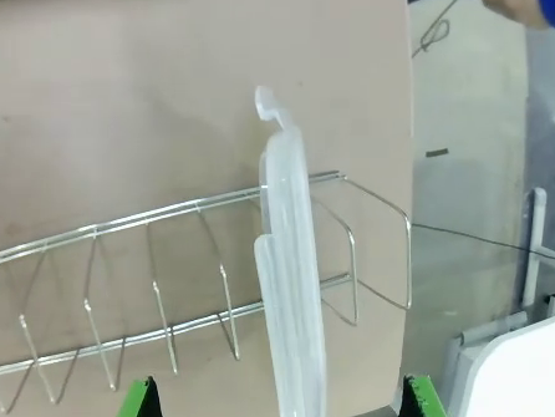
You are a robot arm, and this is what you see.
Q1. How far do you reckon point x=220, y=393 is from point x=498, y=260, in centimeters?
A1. about 152.9 cm

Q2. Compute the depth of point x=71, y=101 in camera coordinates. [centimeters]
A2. about 27.9 cm

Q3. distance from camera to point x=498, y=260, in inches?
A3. about 62.6 in

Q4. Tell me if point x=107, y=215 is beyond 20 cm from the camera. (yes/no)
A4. yes

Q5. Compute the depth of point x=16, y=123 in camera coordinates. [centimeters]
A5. about 26.9 cm

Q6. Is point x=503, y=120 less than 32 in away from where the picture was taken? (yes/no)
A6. no

